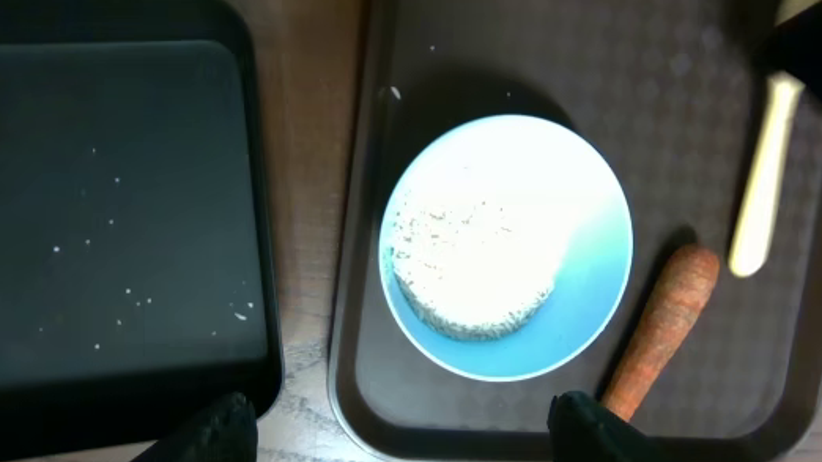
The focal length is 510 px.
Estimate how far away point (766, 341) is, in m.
0.313
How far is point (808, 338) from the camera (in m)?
0.310
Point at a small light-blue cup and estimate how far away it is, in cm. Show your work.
Location: (515, 357)
Edge pixels: (412, 341), (598, 155)
Apparent size = sqrt((598 - 412)^2 + (341 - 155)^2) = 263 px
Real size: about 12.4 cm
Distance = focal length * real size / apparent size = 510 * 12.4 / 263 = 24.0 cm
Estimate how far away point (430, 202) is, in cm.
25.7
